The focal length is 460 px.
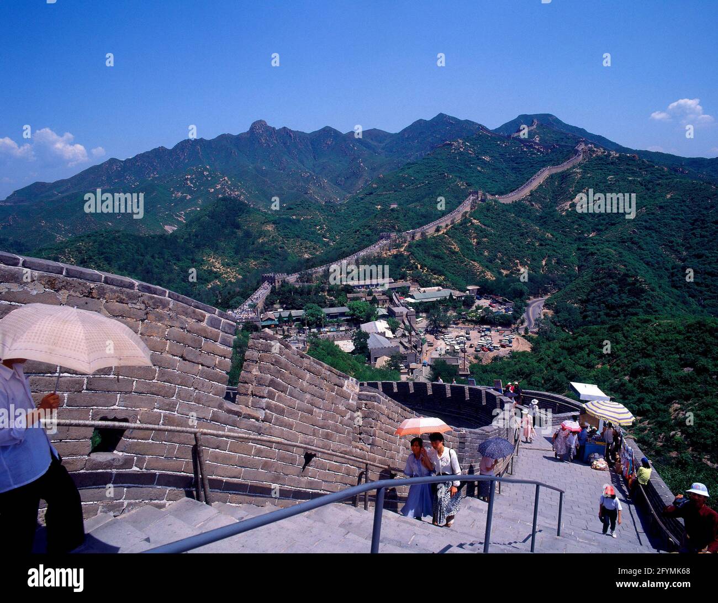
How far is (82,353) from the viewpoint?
2492mm

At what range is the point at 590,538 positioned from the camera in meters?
6.02

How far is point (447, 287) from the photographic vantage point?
65375 mm

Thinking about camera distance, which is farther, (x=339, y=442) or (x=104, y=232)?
(x=104, y=232)

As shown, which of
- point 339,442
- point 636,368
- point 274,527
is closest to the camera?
point 274,527

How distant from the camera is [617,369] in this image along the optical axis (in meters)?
22.3

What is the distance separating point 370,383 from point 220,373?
11816 millimetres

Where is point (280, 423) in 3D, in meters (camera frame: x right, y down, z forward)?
(-0.83, 1.28, 4.82)

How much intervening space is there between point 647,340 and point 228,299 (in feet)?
154

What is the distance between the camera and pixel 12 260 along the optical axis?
301 centimetres

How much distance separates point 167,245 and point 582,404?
73902 millimetres

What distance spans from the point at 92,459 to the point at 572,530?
6200 mm

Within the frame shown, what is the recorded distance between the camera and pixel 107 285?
3469 mm

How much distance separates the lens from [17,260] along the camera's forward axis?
3.03 meters

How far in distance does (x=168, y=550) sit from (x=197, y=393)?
2.71 metres

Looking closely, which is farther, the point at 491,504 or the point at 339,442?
the point at 339,442

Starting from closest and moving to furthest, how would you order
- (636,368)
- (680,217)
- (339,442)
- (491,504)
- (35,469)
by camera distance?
(35,469), (491,504), (339,442), (636,368), (680,217)

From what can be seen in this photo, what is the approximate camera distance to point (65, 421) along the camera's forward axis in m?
2.70

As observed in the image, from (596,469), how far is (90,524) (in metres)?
10.1

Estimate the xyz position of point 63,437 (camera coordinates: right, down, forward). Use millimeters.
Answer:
(-1970, 905, 3061)

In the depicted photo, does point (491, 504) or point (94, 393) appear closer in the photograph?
point (94, 393)

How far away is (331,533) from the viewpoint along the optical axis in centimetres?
342

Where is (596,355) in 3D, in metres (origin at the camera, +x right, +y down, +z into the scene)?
(12.89, 2.95, 24.86)
